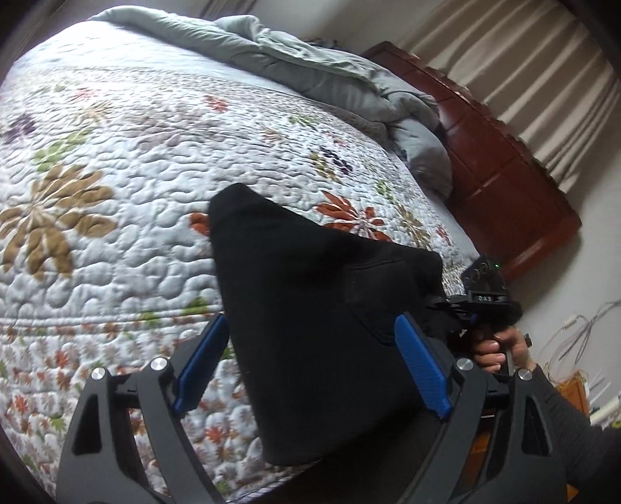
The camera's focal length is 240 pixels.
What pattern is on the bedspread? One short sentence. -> It has a pattern of colourful flowers and leaves on white.
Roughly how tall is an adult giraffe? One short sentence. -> An adult giraffe is roughly 4.5 to 5.5 metres tall.
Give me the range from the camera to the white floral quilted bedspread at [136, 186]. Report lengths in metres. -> That's 0.181 metres.
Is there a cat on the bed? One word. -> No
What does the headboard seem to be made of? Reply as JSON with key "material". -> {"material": "wood"}
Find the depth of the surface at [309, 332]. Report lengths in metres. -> The camera is 0.189 metres from the surface at [309, 332].
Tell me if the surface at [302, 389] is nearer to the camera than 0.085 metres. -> No.
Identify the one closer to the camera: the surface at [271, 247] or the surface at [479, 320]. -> The closer one is the surface at [271, 247].
